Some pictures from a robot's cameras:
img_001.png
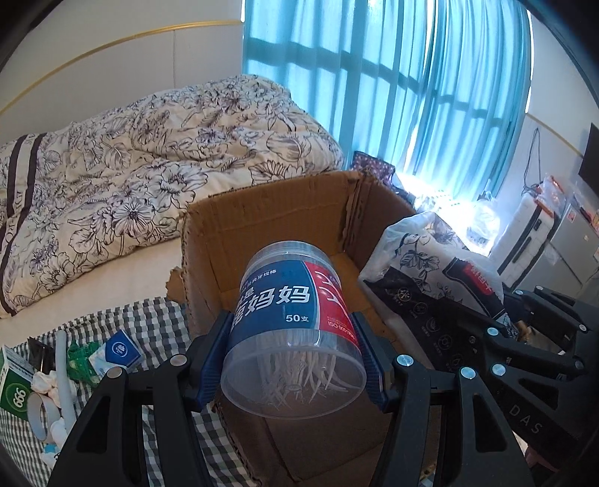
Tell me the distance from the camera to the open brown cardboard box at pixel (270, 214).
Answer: 25.5 cm.
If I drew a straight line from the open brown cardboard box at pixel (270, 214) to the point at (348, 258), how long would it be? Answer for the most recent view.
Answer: 16.2 cm.
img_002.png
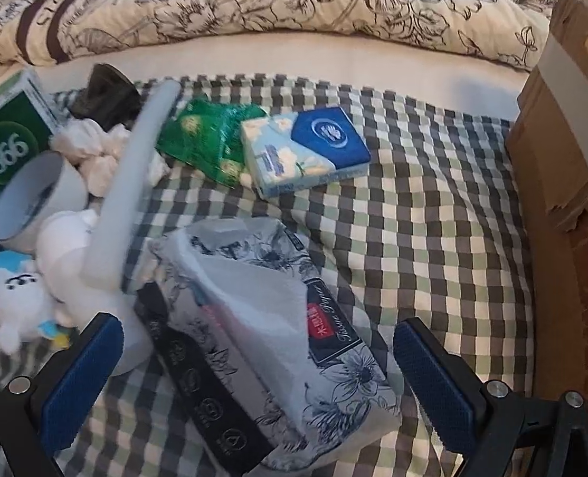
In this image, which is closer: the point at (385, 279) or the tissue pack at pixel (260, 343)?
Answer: The tissue pack at pixel (260, 343).
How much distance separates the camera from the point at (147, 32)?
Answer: 32.3 cm.
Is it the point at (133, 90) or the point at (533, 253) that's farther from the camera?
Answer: The point at (133, 90).
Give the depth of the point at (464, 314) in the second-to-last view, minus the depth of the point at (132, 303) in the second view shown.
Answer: -6.4 cm.
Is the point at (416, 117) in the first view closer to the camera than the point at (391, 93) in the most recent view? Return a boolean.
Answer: False
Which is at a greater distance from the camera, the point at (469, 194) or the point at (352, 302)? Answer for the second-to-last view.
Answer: The point at (469, 194).
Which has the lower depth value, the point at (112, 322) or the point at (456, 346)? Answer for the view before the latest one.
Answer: The point at (456, 346).
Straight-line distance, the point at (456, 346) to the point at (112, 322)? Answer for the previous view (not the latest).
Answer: 39.7 cm.
